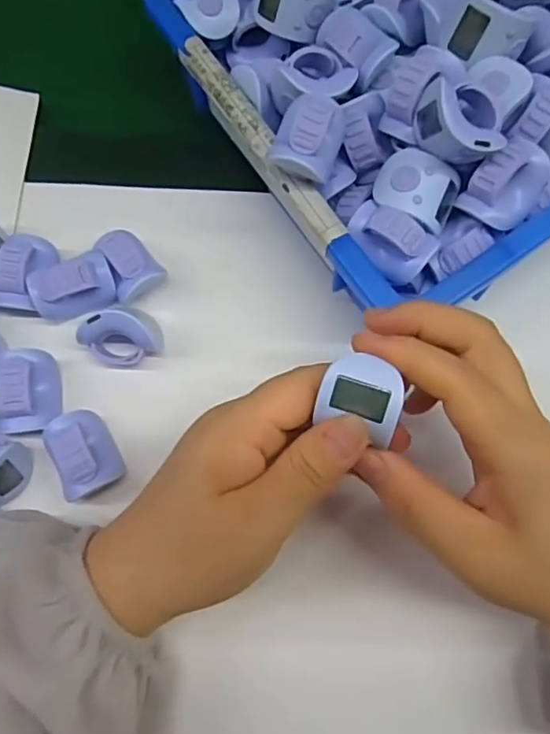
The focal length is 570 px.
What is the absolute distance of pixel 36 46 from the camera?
1.290 m

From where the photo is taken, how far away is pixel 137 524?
0.217m

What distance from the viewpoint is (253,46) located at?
31.5 centimetres

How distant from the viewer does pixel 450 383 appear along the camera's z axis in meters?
0.201

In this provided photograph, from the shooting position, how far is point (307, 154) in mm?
246

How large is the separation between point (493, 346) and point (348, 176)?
121 mm

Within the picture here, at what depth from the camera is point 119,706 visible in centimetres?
20.2

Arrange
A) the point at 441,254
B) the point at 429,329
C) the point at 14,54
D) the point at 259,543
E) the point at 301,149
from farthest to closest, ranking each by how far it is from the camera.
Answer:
the point at 14,54
the point at 441,254
the point at 301,149
the point at 429,329
the point at 259,543

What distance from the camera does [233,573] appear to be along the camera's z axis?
0.203 m

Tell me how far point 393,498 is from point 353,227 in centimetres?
12.7

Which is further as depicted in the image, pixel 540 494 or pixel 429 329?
pixel 429 329

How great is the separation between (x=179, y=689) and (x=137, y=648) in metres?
0.059

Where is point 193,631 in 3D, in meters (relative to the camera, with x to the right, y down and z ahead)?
(-0.038, 0.124, 0.271)

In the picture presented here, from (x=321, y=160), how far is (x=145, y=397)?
0.149 m

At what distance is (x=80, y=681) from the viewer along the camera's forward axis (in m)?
0.195

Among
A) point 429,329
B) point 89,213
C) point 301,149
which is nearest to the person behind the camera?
point 429,329

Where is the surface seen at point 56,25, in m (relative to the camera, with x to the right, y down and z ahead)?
(-0.496, -0.773, 1.268)

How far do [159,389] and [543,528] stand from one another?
192mm

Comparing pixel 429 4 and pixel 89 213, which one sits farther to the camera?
pixel 89 213

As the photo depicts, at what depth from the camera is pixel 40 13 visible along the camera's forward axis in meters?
1.251

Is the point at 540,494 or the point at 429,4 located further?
the point at 429,4

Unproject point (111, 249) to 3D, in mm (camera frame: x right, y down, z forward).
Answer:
(-85, -61, 294)

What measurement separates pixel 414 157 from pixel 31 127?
235 mm
